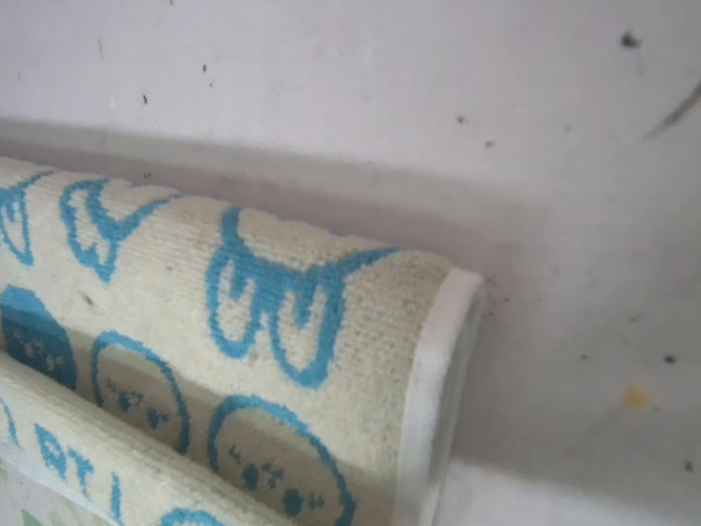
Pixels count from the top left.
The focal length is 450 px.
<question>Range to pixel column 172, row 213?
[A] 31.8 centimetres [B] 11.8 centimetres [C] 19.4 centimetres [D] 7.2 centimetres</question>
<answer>[B] 11.8 centimetres</answer>
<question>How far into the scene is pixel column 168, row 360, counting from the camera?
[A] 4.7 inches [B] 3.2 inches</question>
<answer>[A] 4.7 inches</answer>
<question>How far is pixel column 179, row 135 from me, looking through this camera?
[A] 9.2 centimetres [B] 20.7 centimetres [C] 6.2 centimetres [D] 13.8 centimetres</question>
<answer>[D] 13.8 centimetres</answer>
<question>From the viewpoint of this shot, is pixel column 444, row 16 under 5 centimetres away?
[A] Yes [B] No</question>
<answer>[B] No</answer>
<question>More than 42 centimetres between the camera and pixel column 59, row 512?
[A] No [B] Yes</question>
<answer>[A] No</answer>
